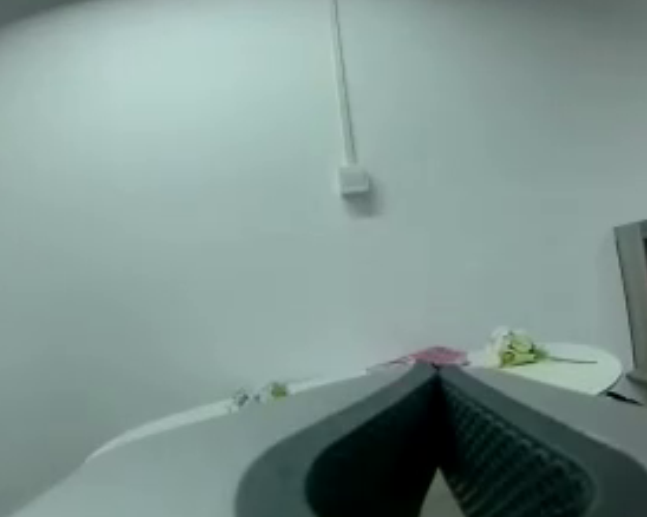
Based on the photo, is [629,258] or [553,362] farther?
[629,258]

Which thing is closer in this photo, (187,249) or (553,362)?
(553,362)

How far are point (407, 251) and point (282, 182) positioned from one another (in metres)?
0.430

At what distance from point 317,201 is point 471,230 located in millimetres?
494

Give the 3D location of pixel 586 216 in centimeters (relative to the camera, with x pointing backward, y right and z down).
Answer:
(-106.7, 95.7, -13.0)

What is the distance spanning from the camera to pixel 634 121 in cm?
106.8

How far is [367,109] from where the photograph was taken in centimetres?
107.1

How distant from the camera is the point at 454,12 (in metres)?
1.070

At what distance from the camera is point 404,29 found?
1.071 metres

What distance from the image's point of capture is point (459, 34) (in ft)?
3.508

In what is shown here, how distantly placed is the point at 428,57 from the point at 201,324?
112.6 centimetres

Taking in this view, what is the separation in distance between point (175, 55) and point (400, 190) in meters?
0.860

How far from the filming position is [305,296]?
1.070 meters

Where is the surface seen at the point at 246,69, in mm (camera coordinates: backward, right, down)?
(-1069, -271, -589)

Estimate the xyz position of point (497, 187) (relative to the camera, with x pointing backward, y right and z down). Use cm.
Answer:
(-106.8, 57.1, -22.8)

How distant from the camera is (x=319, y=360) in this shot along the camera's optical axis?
107.0 centimetres

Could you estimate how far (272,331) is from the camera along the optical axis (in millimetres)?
1069

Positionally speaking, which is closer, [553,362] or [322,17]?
[553,362]

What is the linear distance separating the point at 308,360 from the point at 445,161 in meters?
0.746

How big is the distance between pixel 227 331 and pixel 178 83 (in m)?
0.771

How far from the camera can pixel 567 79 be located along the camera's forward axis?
106.7cm
